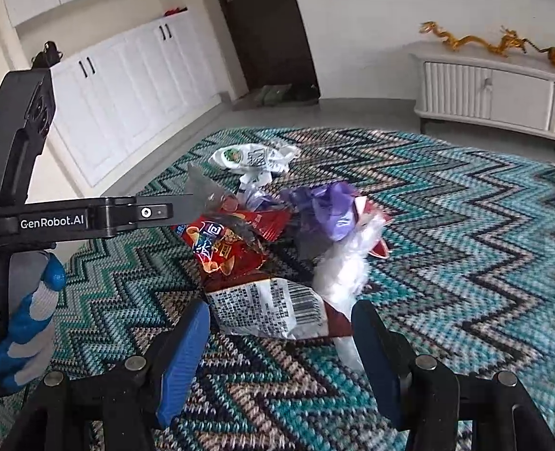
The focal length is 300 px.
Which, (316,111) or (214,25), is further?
(214,25)

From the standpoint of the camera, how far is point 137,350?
0.215 meters

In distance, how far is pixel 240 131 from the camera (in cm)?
47.6

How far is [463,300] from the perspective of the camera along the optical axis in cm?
17.2

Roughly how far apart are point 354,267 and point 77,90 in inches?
78.00

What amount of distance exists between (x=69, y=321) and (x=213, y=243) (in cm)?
21.3

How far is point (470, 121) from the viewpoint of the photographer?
3.321 ft

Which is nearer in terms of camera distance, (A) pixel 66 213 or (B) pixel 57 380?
(B) pixel 57 380

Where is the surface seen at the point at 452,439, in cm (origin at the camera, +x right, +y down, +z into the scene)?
(3.9, 4.8, 4.4)

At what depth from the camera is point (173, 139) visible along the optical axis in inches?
82.74

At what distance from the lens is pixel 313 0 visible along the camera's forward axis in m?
1.225

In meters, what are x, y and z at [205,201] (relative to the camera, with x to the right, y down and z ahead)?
(-0.057, -0.019, 0.230)

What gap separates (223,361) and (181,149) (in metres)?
1.974

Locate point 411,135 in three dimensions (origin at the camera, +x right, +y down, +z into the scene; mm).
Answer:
(171, -117, 339)

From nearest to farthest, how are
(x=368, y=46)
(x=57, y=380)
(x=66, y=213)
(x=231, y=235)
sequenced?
(x=57, y=380) → (x=66, y=213) → (x=231, y=235) → (x=368, y=46)

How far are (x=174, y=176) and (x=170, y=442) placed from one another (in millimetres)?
378

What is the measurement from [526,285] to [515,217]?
7.6cm

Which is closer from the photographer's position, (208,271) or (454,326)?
(454,326)

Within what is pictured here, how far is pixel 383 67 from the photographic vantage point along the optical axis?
4.305 feet

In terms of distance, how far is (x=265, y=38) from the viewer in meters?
2.082

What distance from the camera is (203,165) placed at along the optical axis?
1.432ft

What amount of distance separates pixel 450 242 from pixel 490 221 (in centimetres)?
5.0

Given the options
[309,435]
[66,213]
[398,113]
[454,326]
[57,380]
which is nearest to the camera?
[57,380]
